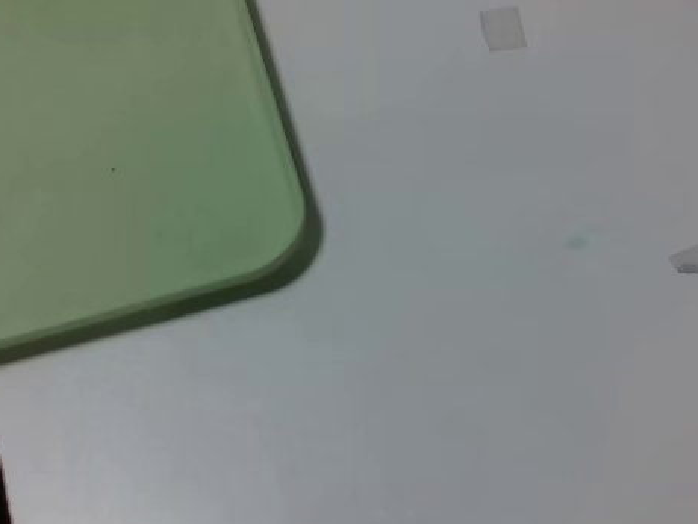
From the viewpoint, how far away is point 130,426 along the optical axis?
381 mm

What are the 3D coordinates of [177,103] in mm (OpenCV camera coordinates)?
(-85, -79, 460)

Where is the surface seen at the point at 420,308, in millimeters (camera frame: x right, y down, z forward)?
(31, 20, 397)

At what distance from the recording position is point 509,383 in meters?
0.38

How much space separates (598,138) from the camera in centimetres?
43.4

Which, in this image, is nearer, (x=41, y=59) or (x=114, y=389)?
(x=114, y=389)

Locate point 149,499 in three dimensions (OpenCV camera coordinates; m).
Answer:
(-0.079, 0.093, 0.364)

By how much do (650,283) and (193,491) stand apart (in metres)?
0.21

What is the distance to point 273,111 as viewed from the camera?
0.45 m

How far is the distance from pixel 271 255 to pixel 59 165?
0.389 ft

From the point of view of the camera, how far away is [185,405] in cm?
38.3

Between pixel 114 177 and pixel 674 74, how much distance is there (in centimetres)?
27.3

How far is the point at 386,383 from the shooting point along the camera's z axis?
0.38 m

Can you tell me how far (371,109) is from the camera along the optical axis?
0.45 meters

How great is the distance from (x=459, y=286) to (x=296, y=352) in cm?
7.6

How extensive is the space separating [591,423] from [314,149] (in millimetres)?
181

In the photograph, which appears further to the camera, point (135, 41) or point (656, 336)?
point (135, 41)

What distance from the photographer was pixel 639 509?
0.35 metres

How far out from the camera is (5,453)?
1.246 feet

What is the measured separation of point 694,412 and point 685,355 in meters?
0.03
